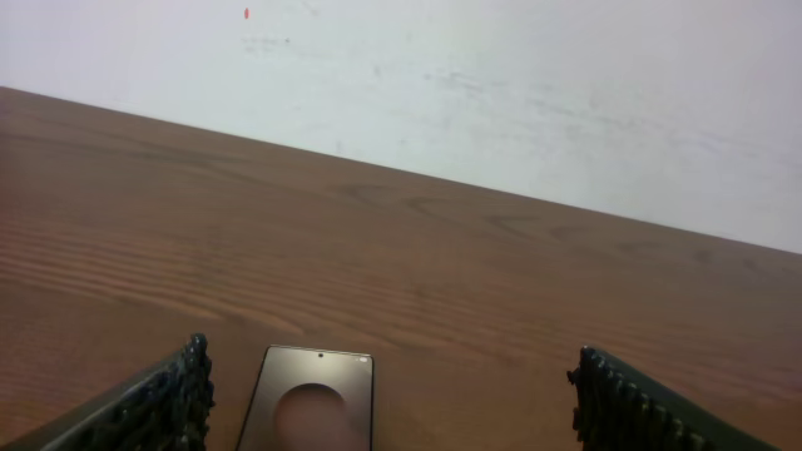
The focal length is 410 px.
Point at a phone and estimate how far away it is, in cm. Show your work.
Pixel: (310, 411)
Opposite edges: (252, 398), (372, 398)
Size in pixels = 372 - 252 = 120 px
Real size ≈ 7.8 cm
Depth = focal length · real size / size in pixels = 410 · 7.8 / 120 = 26.6 cm
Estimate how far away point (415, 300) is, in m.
0.38
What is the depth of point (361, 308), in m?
0.35
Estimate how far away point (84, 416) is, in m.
0.06
